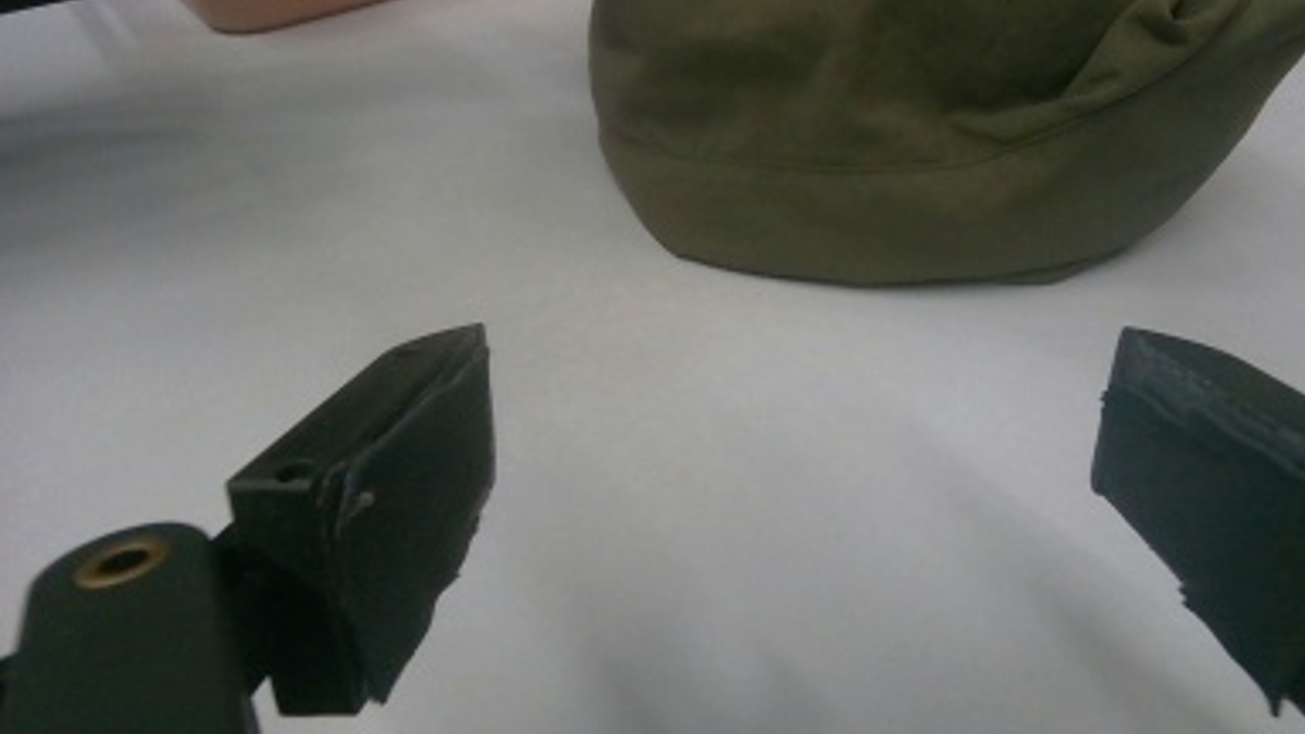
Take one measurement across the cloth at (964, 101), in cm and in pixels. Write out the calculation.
Actual span: about 19.1 cm
Edge pixels: (596, 101), (1262, 101)
Apparent span = 1262 - 596 = 666 px
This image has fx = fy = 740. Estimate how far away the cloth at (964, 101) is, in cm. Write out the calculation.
Depth = focal length * actual span / apparent span = 740 * 19.1 / 666 = 21.2 cm
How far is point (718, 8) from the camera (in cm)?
19.9
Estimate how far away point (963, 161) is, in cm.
20.0
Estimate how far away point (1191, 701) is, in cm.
13.7
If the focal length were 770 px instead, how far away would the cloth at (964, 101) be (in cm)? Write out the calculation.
Depth = focal length * actual span / apparent span = 770 * 19.1 / 666 = 22.1 cm
